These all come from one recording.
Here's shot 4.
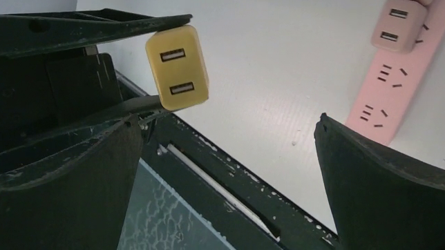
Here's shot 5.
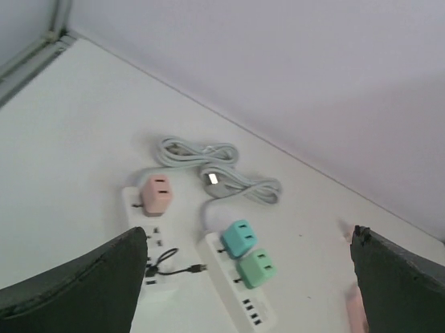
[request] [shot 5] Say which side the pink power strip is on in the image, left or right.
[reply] Right.
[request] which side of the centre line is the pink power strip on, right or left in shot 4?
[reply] Right.
